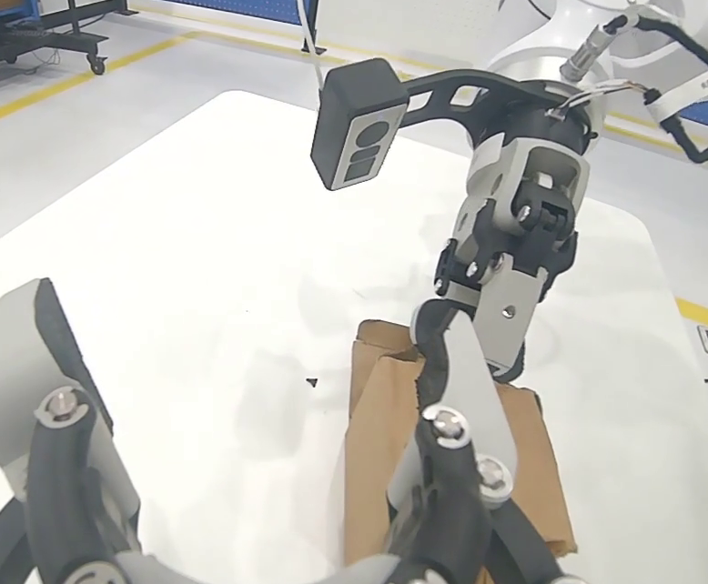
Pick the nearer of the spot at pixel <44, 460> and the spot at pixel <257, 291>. spot at pixel <44, 460>
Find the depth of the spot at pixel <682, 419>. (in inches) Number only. 14.9
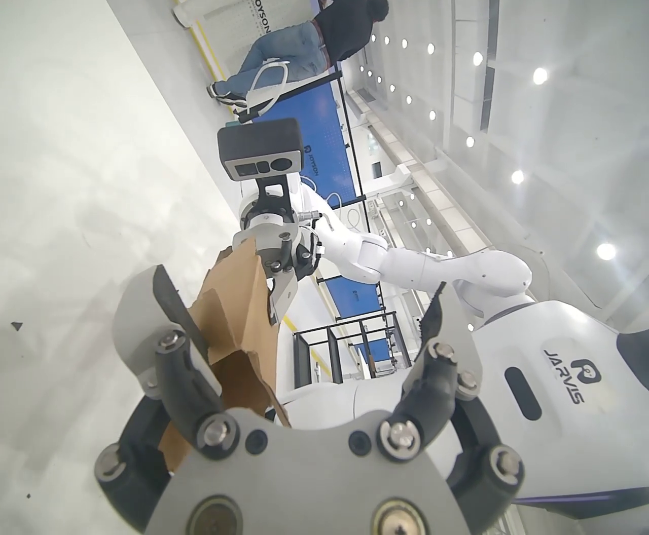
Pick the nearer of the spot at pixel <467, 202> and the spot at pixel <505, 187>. spot at pixel <505, 187>
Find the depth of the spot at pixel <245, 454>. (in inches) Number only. 2.2
